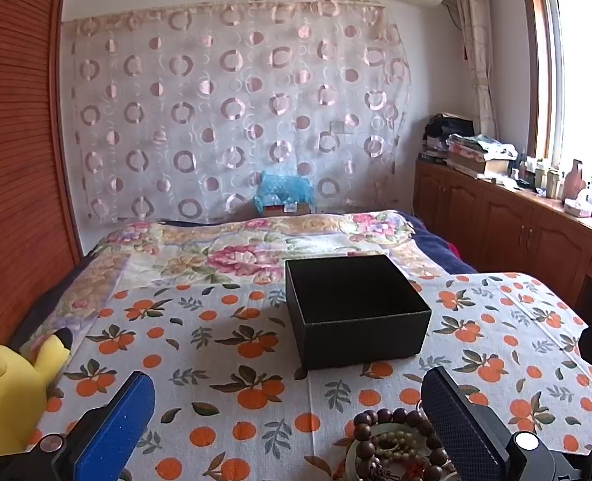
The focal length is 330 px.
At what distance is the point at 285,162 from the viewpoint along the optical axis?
2.192 metres

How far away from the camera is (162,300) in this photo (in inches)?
16.10

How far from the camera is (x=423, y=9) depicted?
1894 mm

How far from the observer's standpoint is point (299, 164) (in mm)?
2212

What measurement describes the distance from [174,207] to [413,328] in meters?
2.073

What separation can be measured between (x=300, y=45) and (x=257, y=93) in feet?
1.440

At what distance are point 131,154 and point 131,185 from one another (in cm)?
20.9

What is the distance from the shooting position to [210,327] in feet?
1.181

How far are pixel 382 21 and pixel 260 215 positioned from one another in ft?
5.311

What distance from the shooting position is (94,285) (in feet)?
2.951

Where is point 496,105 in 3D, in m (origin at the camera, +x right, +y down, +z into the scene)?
(1.372, -0.972, 1.847)

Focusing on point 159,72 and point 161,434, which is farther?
point 159,72

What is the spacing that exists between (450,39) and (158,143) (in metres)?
2.243

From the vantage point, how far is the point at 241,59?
73.62 inches

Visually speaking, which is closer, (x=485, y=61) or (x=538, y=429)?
(x=538, y=429)

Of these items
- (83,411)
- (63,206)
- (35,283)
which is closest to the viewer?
(83,411)

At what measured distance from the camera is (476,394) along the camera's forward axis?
0.850 feet

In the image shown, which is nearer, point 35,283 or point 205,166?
point 35,283

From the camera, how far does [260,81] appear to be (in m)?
1.951

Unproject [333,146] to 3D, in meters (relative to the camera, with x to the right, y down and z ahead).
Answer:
(0.251, -0.638, 2.180)

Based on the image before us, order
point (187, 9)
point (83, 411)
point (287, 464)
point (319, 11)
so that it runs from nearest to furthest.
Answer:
point (287, 464) → point (83, 411) → point (187, 9) → point (319, 11)

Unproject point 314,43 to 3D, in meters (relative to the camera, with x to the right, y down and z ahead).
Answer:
(0.129, -1.300, 1.905)

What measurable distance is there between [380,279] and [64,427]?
0.387m
